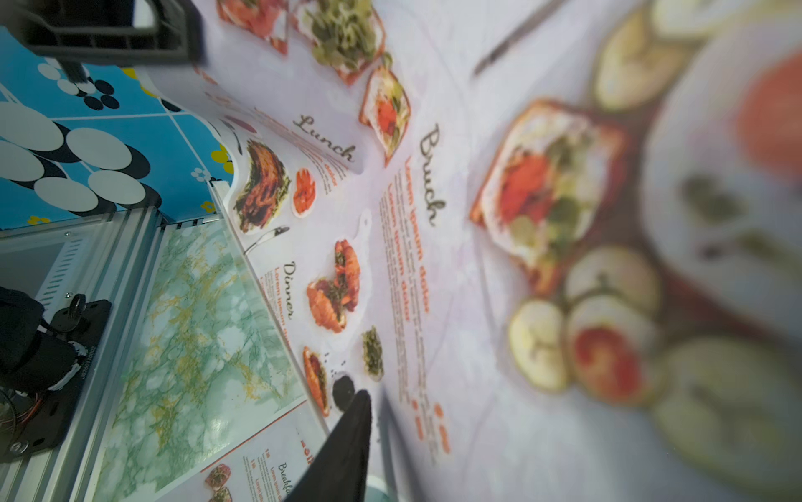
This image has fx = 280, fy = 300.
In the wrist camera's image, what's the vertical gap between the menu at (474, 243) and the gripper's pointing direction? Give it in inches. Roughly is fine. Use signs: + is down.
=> -2
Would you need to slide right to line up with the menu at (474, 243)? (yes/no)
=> yes
